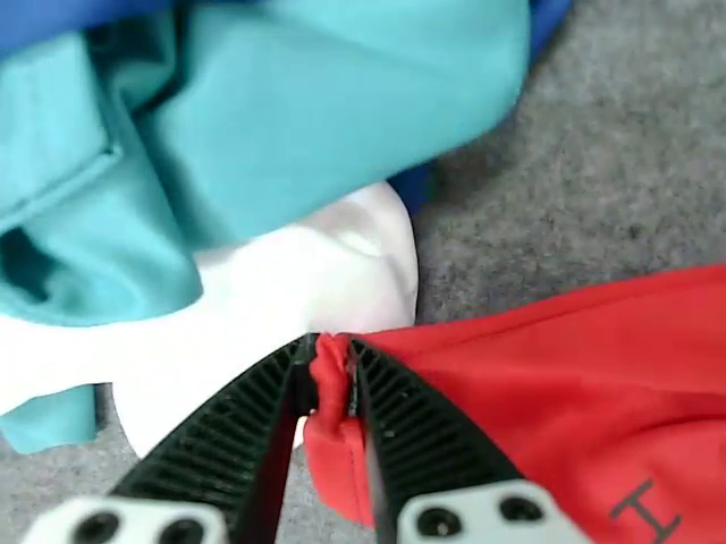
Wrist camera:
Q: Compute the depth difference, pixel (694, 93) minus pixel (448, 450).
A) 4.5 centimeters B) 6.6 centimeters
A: B
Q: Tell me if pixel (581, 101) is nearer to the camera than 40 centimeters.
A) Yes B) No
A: A
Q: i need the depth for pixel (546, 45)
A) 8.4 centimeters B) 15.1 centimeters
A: B
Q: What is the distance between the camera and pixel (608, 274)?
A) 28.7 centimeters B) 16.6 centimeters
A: B
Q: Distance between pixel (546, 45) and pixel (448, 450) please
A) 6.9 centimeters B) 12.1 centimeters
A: B
